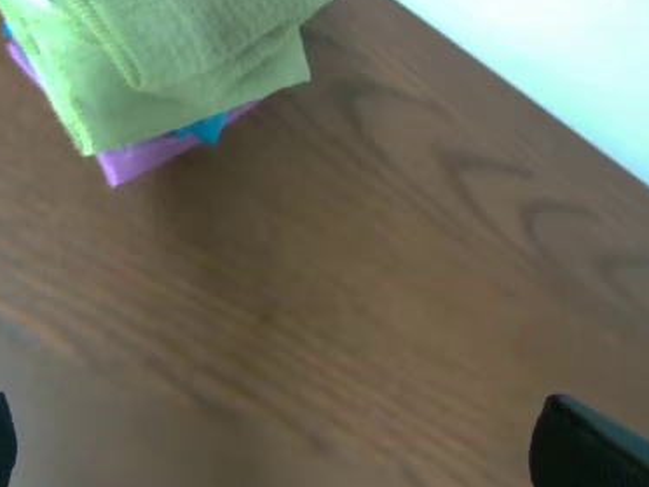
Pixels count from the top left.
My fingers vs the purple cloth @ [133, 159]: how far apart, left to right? It's 3.2in to the left.
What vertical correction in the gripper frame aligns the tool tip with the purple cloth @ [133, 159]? The gripper should go 1.8in down.
